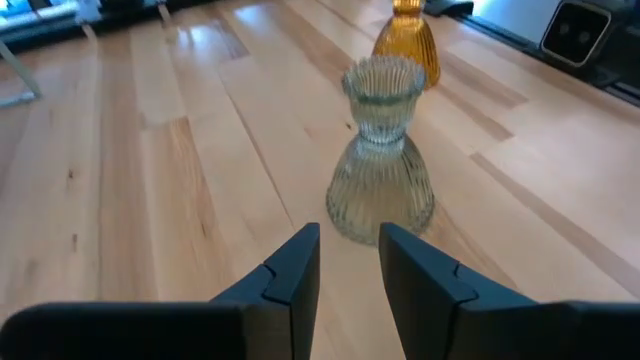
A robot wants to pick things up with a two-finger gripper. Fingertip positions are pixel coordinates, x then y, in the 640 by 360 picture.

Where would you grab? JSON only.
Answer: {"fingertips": [[315, 146], [451, 107]]}

